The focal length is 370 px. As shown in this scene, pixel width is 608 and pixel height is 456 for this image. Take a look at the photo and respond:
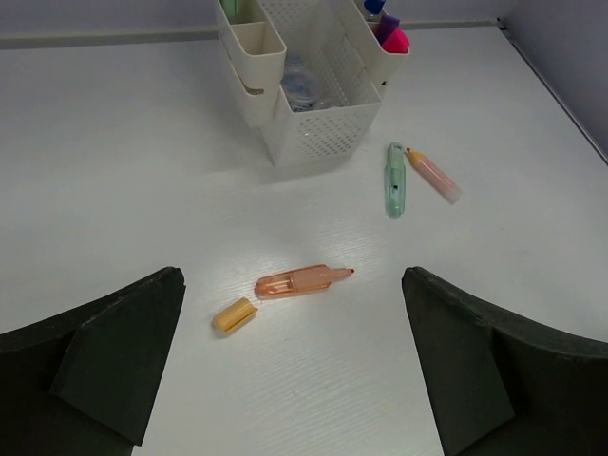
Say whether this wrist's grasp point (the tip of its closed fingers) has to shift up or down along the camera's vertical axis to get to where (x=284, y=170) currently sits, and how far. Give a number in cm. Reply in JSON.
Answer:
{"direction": "up", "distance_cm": 9.7}

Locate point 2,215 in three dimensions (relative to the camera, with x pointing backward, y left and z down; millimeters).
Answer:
(-370, 307, -18)

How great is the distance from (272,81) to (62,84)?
277 millimetres

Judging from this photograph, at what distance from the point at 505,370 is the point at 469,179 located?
53.7 centimetres

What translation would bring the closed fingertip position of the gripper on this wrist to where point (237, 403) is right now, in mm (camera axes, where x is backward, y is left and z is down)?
(-200, 60, 144)

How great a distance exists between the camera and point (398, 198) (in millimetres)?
497

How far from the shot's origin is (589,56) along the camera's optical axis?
2.304ft

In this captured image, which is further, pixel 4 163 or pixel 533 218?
pixel 533 218

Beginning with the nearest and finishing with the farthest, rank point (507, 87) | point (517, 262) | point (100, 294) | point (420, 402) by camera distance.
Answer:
point (100, 294) → point (420, 402) → point (517, 262) → point (507, 87)

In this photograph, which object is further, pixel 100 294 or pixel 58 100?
pixel 58 100

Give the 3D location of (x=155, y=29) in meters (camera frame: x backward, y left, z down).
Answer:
(-0.545, 0.224, -0.301)

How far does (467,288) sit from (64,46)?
2.033 feet

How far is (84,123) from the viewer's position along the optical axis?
0.44m

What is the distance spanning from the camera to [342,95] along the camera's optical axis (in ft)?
1.66

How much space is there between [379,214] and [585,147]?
18.46 inches

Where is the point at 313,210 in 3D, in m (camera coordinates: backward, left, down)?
(-0.465, -0.009, -0.029)

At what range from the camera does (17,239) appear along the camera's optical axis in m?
0.36

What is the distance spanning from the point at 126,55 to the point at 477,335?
22.40 inches

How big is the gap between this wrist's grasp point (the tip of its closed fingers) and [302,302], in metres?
0.27

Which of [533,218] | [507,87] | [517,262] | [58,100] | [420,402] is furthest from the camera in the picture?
[507,87]

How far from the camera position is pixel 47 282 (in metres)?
0.35

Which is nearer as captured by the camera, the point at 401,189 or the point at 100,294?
the point at 100,294

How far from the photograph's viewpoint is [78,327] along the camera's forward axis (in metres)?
0.09

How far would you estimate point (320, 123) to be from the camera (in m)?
0.42

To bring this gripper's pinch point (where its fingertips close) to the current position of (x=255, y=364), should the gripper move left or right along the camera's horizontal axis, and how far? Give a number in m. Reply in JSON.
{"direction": "left", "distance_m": 0.046}

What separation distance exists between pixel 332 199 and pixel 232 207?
128 millimetres

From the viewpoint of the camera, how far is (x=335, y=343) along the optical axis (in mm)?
399
